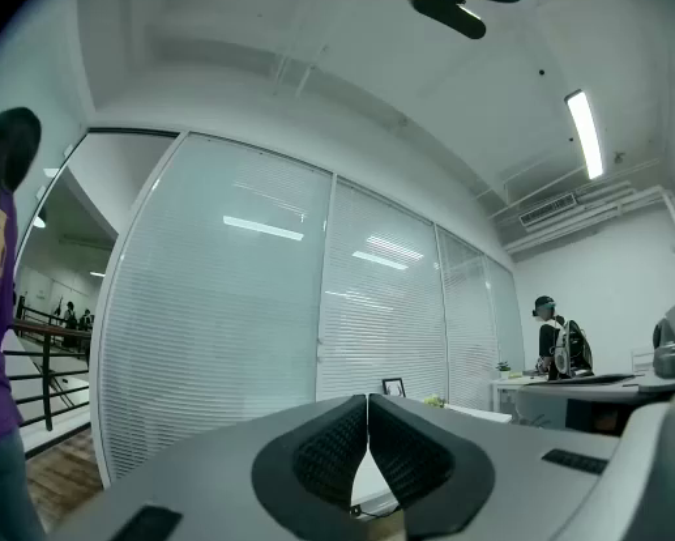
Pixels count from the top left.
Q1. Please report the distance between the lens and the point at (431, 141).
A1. 228.7 cm or so.

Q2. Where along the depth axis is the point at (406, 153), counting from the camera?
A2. Estimated at 223.4 cm.

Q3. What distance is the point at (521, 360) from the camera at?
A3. 199.9 cm, roughly.

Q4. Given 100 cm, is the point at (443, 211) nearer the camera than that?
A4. no

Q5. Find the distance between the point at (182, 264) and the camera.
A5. 91.4 cm.

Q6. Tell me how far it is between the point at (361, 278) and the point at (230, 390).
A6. It's about 99.4 cm.

